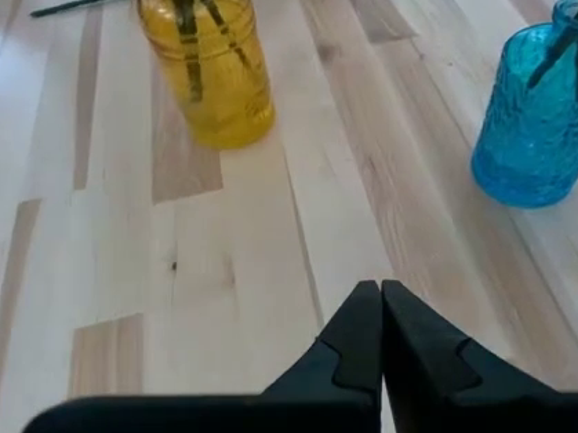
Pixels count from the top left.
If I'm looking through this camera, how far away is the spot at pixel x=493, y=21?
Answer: 35.6 cm
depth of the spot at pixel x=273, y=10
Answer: 40.4 cm
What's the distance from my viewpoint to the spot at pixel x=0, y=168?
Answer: 33.4 cm
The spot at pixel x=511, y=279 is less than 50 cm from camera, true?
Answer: Yes
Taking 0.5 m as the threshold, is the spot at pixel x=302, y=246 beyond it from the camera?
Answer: No
